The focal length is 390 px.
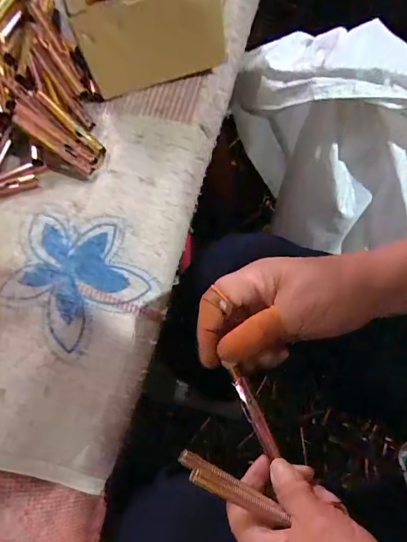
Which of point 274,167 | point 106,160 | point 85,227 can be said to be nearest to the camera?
point 85,227

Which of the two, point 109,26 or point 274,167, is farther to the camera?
point 274,167

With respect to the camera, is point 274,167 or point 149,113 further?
point 274,167

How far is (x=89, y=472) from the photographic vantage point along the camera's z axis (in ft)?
0.925

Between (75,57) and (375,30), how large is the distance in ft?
0.920

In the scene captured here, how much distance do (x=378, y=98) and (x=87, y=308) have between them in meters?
0.323

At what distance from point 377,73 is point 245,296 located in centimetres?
26.5

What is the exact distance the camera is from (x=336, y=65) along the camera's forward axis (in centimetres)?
41.0

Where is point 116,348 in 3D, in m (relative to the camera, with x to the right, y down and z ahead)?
(-0.072, 0.073, 0.326)

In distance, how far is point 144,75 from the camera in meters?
0.444

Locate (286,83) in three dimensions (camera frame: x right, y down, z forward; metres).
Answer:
(0.086, -0.169, 0.447)

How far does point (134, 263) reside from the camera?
36.0 centimetres

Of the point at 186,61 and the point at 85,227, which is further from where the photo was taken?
the point at 186,61

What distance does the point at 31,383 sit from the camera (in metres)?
0.297

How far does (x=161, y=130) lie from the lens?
42.8cm

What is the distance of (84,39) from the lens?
0.410 m

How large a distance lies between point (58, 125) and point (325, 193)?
0.296m

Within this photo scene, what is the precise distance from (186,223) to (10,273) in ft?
0.526

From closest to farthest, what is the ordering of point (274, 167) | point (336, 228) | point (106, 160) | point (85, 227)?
point (85, 227) < point (106, 160) < point (336, 228) < point (274, 167)

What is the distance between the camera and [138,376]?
0.322 meters

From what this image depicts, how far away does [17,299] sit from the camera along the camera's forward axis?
340 mm

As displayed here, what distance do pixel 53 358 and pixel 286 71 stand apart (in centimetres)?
35.6

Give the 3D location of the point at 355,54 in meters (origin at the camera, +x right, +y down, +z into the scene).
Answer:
(0.140, -0.178, 0.408)
